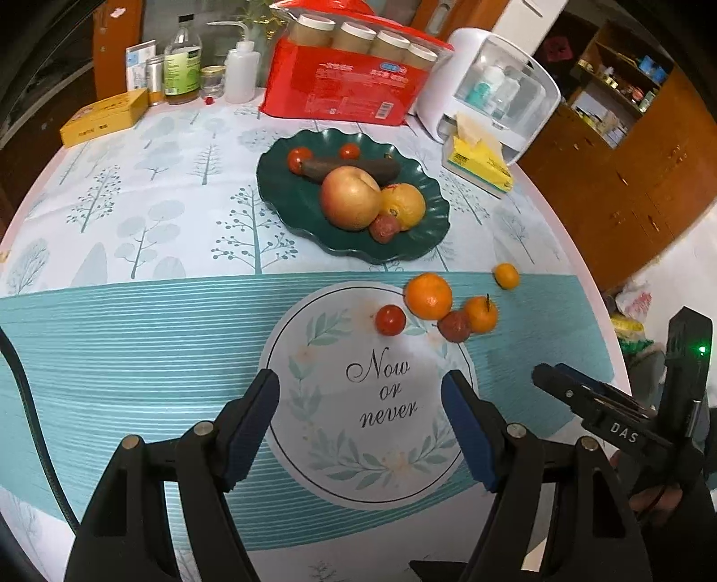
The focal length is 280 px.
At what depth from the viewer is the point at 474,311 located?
0.26 meters

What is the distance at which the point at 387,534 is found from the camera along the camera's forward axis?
0.16 meters

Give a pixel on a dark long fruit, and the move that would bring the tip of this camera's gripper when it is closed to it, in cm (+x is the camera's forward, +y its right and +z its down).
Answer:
(382, 171), offset (18.3, 3.3, -19.9)

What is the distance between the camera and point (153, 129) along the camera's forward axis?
0.957ft

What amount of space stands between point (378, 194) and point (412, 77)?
31.5 cm

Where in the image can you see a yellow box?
(105, 117)

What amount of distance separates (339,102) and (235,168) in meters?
0.23

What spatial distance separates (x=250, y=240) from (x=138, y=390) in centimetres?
17.2

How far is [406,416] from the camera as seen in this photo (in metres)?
0.21

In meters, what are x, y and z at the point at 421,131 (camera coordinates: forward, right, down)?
(0.504, 0.141, -0.375)

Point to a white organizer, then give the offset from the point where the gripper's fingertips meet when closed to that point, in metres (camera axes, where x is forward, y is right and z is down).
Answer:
[489,85], offset (0.285, 0.295, -0.521)

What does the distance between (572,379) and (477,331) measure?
0.12 m

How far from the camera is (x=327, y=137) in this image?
0.34m

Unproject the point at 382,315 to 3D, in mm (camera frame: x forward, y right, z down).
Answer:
(231, 22, 10)

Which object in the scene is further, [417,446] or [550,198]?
[550,198]

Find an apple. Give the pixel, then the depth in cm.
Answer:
(350,197), 23.9 cm

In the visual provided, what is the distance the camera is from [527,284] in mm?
355

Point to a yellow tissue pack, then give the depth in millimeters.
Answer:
(477, 164), 410 millimeters

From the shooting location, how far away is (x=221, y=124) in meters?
0.33

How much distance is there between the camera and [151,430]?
147 millimetres

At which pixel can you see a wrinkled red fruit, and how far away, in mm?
(454, 326), 245 mm

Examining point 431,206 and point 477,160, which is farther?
point 477,160

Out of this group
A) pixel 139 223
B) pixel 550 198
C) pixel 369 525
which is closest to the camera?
pixel 369 525
